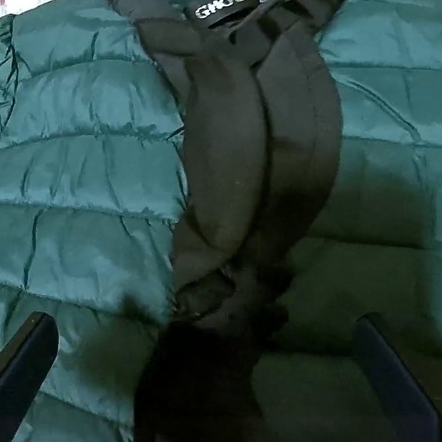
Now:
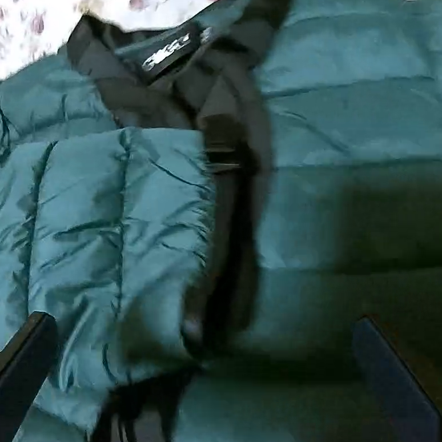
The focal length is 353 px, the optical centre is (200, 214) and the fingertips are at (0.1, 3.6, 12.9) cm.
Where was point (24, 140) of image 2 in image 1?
[37, 80]
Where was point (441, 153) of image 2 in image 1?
out of view
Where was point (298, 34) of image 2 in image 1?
[363, 12]
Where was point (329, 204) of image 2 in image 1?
[394, 178]
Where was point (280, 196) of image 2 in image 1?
[347, 164]
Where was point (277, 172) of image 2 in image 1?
[343, 140]
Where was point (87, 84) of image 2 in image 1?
[125, 25]
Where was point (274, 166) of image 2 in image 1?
[341, 134]
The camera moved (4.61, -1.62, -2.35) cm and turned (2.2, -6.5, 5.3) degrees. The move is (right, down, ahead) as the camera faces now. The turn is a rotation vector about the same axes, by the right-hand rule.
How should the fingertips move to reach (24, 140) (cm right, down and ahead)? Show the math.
Match in image 1: (37, 80)
Lens distortion: significant, but it mostly cancels in the depth
Without the rotation = (37, 80) rotated by (-2.2, 6.5, -5.3) degrees = (75, 114)
Parallax in x = 75 − 24 = 51 px
Pixels from centre = 75 − 200 = -125 px
Depth = (focal length × move right − pixels from centre × move ahead) / parallax = (353 × 4.61 − (-125) × (-2.35)) / 51 = (1627.33 − 293.75) / 51 = 1333.58 / 51 = 26.1 cm
Right of the camera ≈ -14.6 cm
Down from the camera ≈ -6.2 cm
Offset = (right, down, depth) − fingertips = (-14.6, -6.2, 26.1) − (0.1, 3.6, 12.9) = (-14.7, -9.8, 13.2) cm
Between the fingers? no
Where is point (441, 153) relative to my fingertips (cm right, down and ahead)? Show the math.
Match in image 1: out of view, so can't triangulate
Depth by eye ≈ 14.2 cm
Right of the camera ≈ 11.8 cm
Down from the camera ≈ -3.0 cm
Offset = (right, down, depth) − fingertips = (11.8, -3.0, 14.2) − (0.1, 3.6, 12.9) = (11.7, -6.6, 1.3) cm
Between the fingers? no
